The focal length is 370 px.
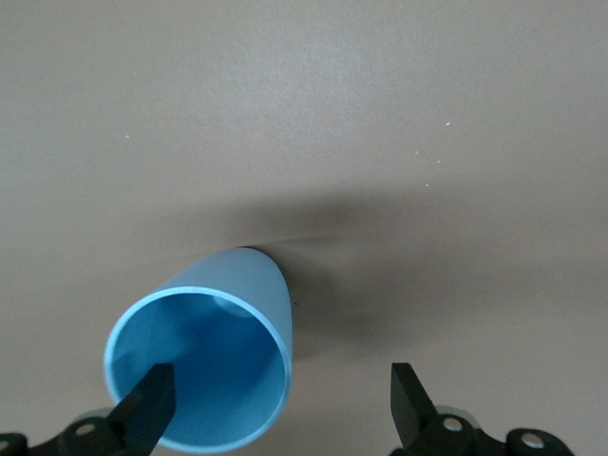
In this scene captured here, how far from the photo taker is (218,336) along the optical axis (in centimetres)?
23.3

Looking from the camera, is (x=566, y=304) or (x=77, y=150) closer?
(x=77, y=150)

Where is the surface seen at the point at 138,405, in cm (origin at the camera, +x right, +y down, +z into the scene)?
(-5.5, 5.6, 11.9)

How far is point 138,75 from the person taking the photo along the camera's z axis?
0.218 m

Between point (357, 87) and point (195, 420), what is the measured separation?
0.198m

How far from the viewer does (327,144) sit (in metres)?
0.227

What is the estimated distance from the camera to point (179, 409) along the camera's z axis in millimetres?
174

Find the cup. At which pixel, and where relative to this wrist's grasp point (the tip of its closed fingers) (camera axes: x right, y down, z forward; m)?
(233, 286), offset (-0.021, -0.039, -0.009)

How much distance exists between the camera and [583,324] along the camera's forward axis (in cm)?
25.7

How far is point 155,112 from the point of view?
224 mm

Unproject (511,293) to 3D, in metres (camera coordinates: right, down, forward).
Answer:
(0.141, 0.042, 0.252)

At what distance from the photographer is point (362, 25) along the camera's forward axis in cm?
20.9

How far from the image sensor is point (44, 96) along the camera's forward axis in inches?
8.74

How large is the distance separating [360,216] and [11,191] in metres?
0.228

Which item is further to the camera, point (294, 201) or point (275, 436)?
point (275, 436)

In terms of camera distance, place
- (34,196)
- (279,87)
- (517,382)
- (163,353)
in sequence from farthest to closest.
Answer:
(517,382) → (34,196) → (279,87) → (163,353)

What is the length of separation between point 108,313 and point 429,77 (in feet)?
0.870

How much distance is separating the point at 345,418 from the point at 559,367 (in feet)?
0.531
